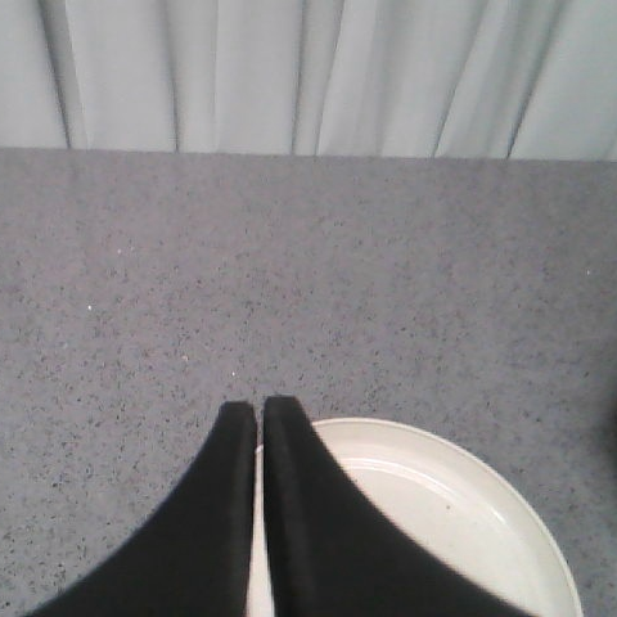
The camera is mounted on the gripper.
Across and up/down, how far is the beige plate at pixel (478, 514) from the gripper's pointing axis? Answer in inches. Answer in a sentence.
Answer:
In the gripper's frame, pointing the fingers straight at the beige plate at pixel (478, 514) calls for a shift of 5.2 inches to the right and 7.5 inches down.
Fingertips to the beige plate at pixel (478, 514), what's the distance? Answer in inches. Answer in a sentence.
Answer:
The beige plate at pixel (478, 514) is 11.8 inches away.
